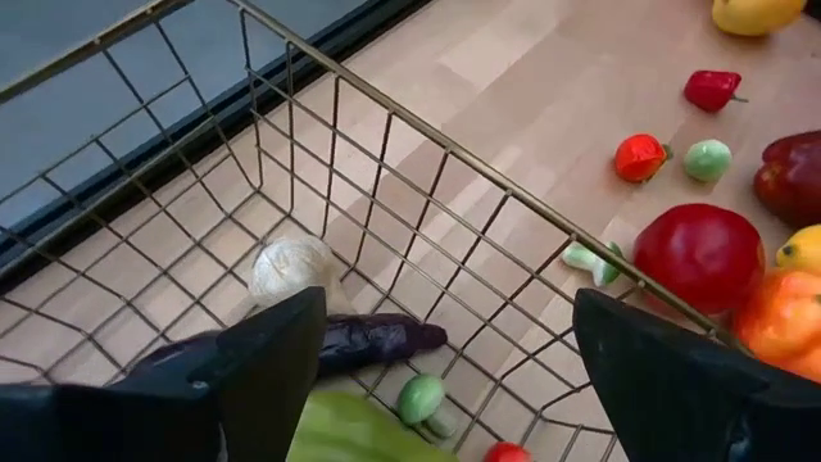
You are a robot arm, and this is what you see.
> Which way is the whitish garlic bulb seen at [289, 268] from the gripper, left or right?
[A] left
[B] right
[A]
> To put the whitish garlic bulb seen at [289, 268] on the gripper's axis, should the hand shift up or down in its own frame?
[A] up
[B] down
[B]
